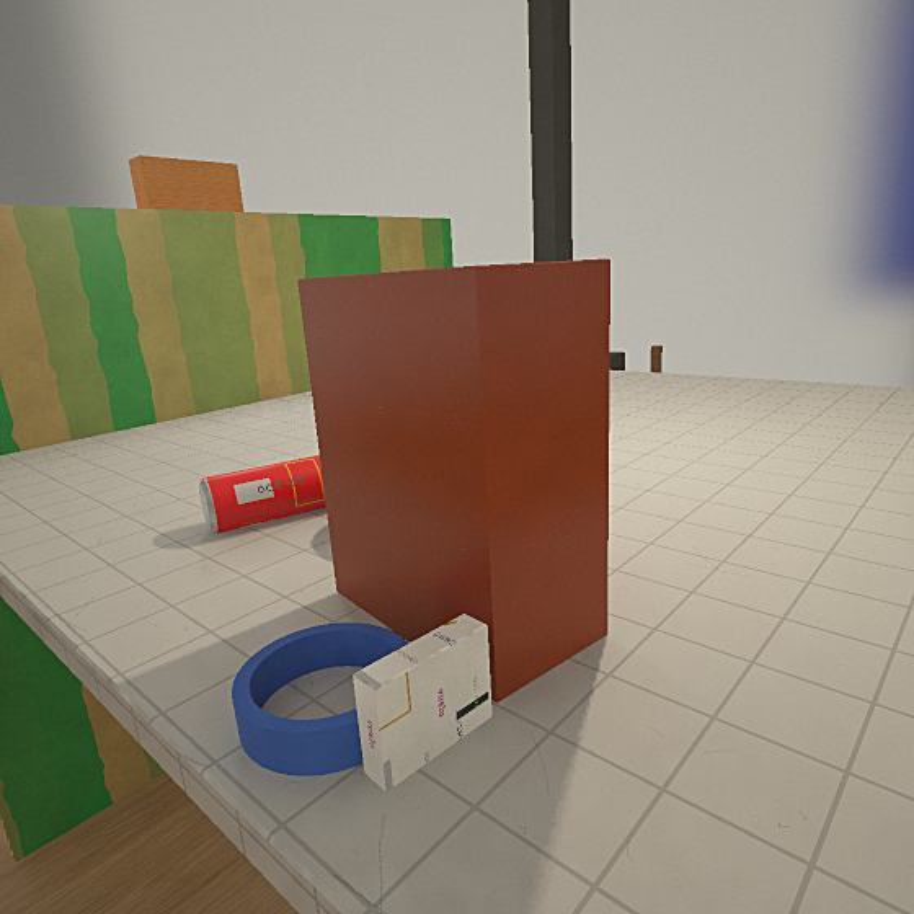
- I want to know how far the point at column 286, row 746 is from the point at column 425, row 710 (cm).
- around 6.5 cm
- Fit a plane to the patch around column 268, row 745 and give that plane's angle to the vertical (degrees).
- around 0°
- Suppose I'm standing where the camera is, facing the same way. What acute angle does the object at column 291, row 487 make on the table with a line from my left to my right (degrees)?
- around 31°
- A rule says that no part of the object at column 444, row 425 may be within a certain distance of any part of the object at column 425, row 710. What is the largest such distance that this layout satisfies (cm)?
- around 0.9 cm
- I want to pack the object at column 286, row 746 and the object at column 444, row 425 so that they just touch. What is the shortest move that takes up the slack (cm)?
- around 2.0 cm
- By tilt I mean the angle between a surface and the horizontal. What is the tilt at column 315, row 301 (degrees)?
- around 90°
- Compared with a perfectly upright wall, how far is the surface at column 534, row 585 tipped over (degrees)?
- around 0°
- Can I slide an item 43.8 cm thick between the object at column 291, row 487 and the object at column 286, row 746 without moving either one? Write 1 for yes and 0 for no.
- 0
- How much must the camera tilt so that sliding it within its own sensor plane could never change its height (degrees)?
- around 74°
